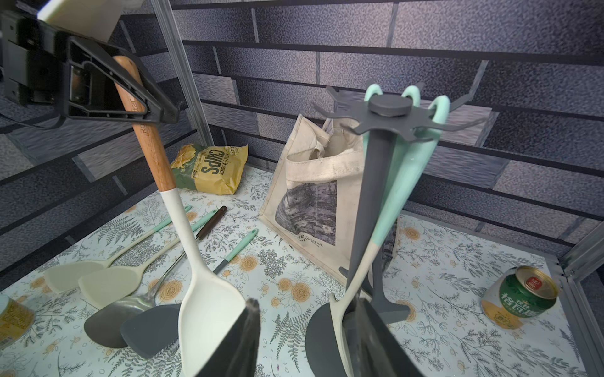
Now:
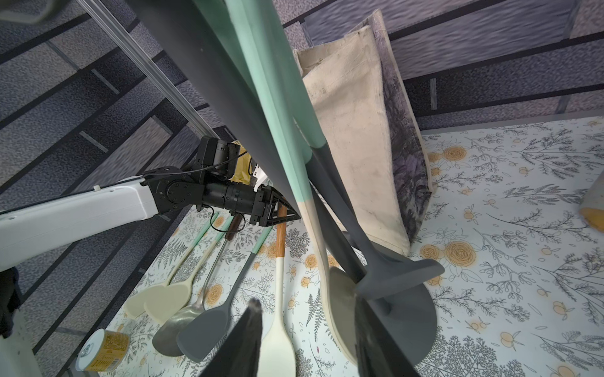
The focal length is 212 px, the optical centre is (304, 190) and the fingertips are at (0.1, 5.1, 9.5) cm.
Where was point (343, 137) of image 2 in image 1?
[351, 199]
